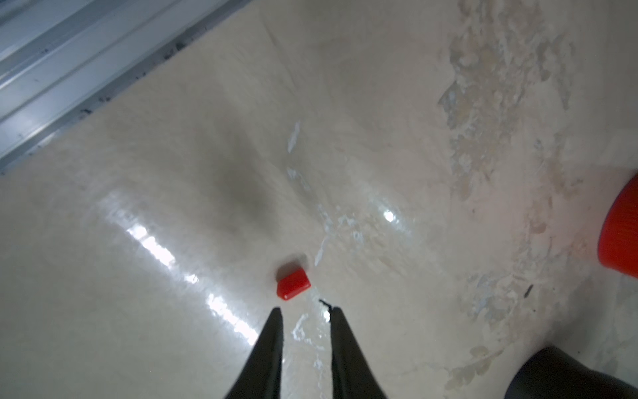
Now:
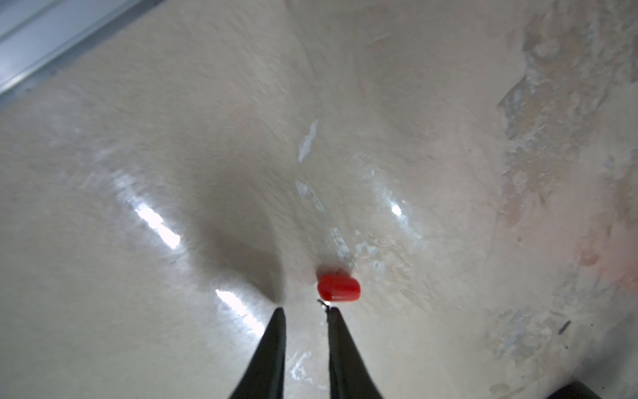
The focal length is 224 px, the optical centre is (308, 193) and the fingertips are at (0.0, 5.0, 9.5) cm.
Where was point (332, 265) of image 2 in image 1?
[320, 236]
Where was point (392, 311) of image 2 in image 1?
[373, 276]
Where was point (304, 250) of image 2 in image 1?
[296, 223]
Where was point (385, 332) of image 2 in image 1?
[370, 295]
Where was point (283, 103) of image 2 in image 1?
[274, 109]
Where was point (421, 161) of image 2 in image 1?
[383, 148]
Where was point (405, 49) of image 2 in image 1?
[361, 66]
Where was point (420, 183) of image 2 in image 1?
[384, 166]
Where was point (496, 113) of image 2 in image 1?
[437, 109]
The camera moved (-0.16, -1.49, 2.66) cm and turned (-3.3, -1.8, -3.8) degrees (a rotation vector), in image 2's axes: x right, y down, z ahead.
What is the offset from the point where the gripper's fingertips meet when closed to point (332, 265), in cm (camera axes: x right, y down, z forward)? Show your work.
Match in image 1: (320, 236)
Lens distortion: small
Corrected for the turn = (320, 236) rotated by (3.3, 1.8, 3.8) degrees = (324, 224)
Shift in y = 224 − 265 = -41 px
Pixels from centre = 224 − 193 = 31 px
Depth = (focal length × move down − pixels from centre × move ahead) / shift = (224 × (-1.49) − 31 × 2.66) / (-41) = (-333.76 − 82.46) / (-41) = -416.22 / (-41) = 10.2 cm
Right of the camera = (x − centre x) × depth / focal length = (332 − 308) × 10.2 / 224 = 1.1 cm
Down from the camera = (y − centre y) × depth / focal length = (265 − 193) × 10.2 / 224 = 3.3 cm
Offset = (right, down, depth) − fingertips = (1.1, 3.3, 10.2) − (0.0, 5.0, 9.5) = (1.1, -1.7, 0.7) cm
If I closed now, would that point be between the fingertips? maybe
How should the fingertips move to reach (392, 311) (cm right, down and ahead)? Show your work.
Match in image 1: (373, 276)
Lens distortion: small
Corrected for the turn = (373, 276) rotated by (3.3, 1.8, 3.8) degrees = (374, 267)
Shift in y = 267 − 311 = -44 px
Pixels from centre = 267 − 193 = 74 px
Depth = (focal length × move down − pixels from centre × move ahead) / shift = (224 × (-1.49) − 74 × 2.66) / (-44) = (-333.76 − 196.84) / (-44) = -530.6 / (-44) = 12.1 cm
Right of the camera ≈ 4.5 cm
Down from the camera ≈ 6.0 cm
Offset = (right, down, depth) − fingertips = (4.5, 6.0, 12.1) − (0.0, 5.0, 9.5) = (4.5, 1.0, 2.6) cm
If I closed now, would that point be between the fingertips? no
